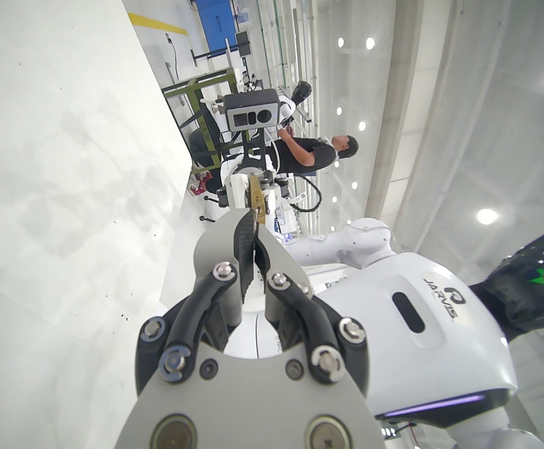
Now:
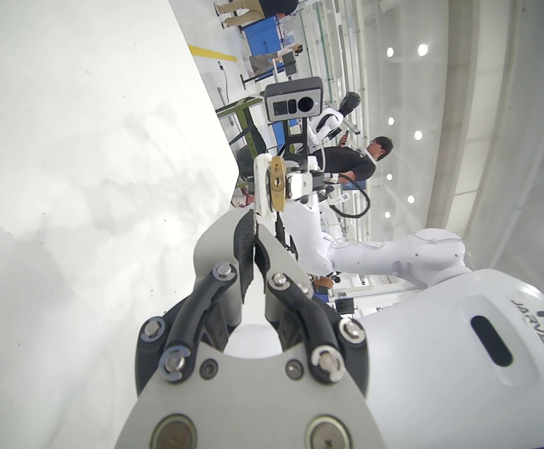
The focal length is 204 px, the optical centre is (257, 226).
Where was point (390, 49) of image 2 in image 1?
[341, 39]
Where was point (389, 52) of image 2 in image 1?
[340, 43]
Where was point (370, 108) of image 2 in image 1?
[321, 96]
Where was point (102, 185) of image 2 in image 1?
[43, 194]
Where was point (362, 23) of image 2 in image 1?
[316, 9]
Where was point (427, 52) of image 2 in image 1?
[374, 46]
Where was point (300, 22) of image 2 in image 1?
[255, 0]
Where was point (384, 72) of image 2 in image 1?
[335, 62]
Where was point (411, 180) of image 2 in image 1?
[355, 168]
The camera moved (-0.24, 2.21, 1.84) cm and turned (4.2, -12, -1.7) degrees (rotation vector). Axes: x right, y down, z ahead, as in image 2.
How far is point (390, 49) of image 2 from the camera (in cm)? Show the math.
Same point in image 1: (341, 39)
Lens distortion: too large to triangulate
Estimated depth ≈ 372.2 cm
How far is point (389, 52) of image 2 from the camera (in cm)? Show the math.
Same point in image 1: (340, 43)
Lens distortion: too large to triangulate
Estimated depth ≈ 376.2 cm
